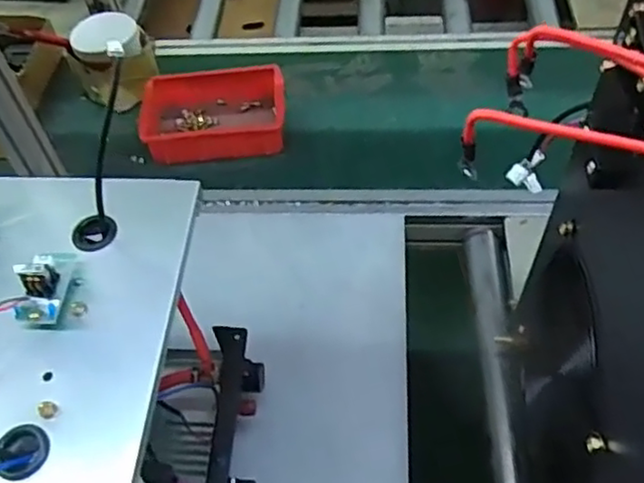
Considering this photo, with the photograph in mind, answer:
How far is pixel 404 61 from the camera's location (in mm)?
1033

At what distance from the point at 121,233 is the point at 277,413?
320mm

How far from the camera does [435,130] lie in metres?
0.948

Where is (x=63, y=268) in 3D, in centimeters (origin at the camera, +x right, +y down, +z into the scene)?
(-16.9, 1.8, 42.7)

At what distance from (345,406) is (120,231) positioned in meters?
0.355

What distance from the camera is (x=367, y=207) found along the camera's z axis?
86.4 centimetres

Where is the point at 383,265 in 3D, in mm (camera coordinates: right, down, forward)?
(77, 31, 819)

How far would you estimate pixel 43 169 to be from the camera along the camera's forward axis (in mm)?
833

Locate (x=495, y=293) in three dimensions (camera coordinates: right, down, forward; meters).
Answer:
(0.212, 0.063, 0.799)

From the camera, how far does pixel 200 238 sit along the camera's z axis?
81.7 centimetres

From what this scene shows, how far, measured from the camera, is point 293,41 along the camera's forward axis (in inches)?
43.05

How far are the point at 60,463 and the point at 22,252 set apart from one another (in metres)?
0.154

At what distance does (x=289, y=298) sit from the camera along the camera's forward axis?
790mm

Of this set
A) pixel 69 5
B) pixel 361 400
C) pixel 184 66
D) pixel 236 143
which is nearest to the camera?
pixel 361 400

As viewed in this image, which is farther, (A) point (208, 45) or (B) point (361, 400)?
(A) point (208, 45)

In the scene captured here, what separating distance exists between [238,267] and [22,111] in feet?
1.051

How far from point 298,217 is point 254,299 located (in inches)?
5.44

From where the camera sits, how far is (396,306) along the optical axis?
2.573 feet

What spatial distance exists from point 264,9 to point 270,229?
0.850 metres

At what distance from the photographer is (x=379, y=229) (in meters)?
0.844

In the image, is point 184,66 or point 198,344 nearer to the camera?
point 198,344

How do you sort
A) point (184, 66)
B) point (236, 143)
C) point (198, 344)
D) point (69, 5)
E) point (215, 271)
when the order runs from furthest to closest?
point (69, 5), point (184, 66), point (236, 143), point (215, 271), point (198, 344)

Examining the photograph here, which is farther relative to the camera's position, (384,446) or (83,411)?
(384,446)
